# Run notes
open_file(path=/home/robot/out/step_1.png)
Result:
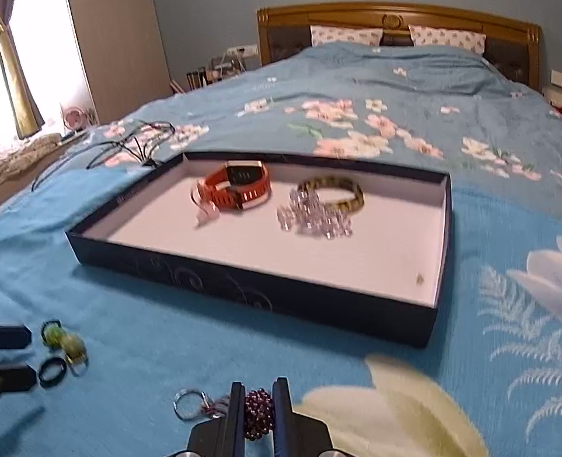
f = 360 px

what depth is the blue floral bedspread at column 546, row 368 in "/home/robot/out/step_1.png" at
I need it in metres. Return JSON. {"estimate_m": 0.16}
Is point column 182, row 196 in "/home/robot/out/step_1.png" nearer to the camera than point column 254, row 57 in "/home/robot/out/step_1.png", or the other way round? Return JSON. {"estimate": "point column 182, row 196 in \"/home/robot/out/step_1.png\""}
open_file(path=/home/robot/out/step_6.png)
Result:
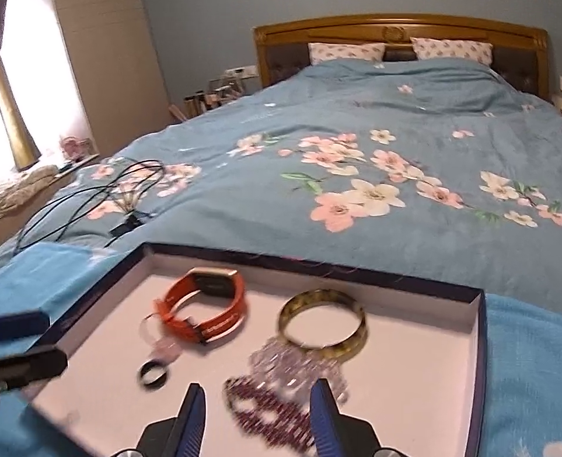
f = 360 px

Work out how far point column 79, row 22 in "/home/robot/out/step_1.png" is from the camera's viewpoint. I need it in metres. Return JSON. {"estimate_m": 1.95}
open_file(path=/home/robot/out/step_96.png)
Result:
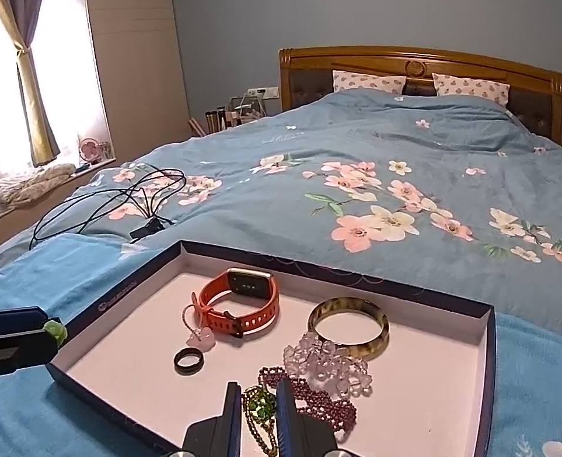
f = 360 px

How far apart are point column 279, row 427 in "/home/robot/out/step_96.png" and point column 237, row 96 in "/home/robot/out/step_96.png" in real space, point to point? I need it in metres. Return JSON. {"estimate_m": 2.83}
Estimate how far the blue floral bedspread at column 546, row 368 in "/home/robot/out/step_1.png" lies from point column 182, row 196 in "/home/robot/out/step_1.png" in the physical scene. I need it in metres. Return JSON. {"estimate_m": 0.36}
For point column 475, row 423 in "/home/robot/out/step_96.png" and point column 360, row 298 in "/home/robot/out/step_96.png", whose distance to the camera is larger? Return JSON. {"estimate": "point column 360, row 298 in \"/home/robot/out/step_96.png\""}
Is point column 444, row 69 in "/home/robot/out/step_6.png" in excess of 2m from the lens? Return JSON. {"estimate": false}
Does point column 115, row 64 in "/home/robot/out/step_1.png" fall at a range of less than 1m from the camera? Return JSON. {"estimate": false}
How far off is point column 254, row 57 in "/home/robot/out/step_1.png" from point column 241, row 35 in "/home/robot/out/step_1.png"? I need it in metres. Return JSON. {"estimate_m": 0.21}
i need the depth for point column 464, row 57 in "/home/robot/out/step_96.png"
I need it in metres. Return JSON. {"estimate_m": 1.73}
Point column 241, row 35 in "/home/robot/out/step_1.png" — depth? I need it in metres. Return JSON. {"estimate_m": 2.42}
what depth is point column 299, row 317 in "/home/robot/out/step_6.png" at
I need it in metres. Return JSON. {"estimate_m": 0.25}
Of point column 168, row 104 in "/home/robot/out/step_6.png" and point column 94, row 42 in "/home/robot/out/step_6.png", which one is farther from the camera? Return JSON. {"estimate": "point column 168, row 104 in \"/home/robot/out/step_6.png\""}
